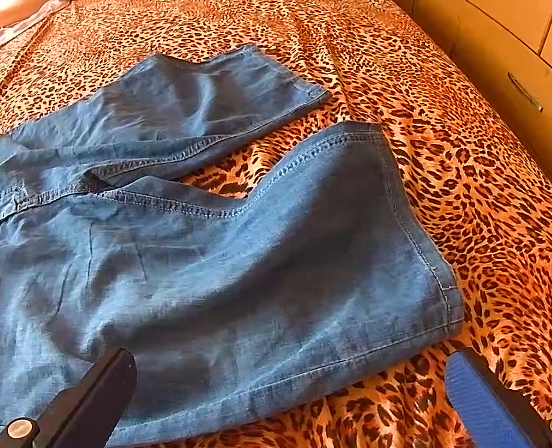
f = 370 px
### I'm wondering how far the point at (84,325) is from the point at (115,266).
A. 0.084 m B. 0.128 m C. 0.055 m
C. 0.055 m

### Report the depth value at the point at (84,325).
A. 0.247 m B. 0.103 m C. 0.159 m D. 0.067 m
A. 0.247 m

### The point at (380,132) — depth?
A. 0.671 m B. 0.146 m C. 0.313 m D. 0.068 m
C. 0.313 m

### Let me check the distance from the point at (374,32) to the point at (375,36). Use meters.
0.021 m

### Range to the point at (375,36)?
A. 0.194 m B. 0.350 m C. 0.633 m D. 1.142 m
C. 0.633 m

